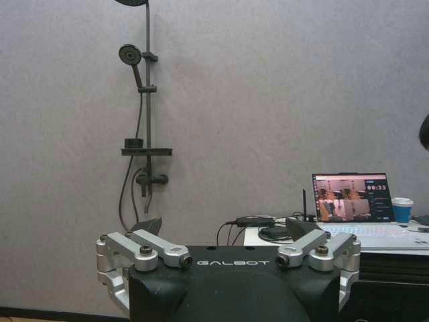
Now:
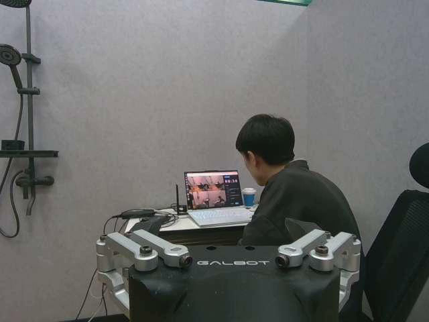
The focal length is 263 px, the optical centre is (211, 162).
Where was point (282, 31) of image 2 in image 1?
out of view
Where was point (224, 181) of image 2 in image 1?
[367, 187]
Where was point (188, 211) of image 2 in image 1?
[319, 224]
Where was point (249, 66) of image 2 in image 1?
[401, 33]
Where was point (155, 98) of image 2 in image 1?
[273, 87]
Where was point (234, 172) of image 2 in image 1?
[381, 176]
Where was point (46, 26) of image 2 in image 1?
[163, 23]
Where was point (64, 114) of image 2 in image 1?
[178, 110]
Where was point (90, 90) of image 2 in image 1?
[204, 84]
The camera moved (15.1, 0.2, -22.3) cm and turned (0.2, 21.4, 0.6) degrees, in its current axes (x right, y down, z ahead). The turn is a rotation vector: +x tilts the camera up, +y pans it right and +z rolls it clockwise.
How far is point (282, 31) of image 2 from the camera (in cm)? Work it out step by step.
Same point in image 1: out of view, so can't triangulate
Depth ≈ 186.7 cm
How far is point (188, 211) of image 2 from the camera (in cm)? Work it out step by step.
Same point in image 1: (319, 224)
Lens distortion: small
Without the rotation = (319, 224) rotated by (-0.2, -21.4, -0.6) degrees = (216, 220)
Disparity in x = 216 - 188 = 28 px
Pixels from centre = 216 - 211 = 5 px
Depth = (focal length × move right - pixels from centre × move ahead) / disparity = (263 × 15.1 - 5 × (-22.3)) / 28 = (3971.3 - (-111.5)) / 28 = 4082.8 / 28 = 145.8 cm
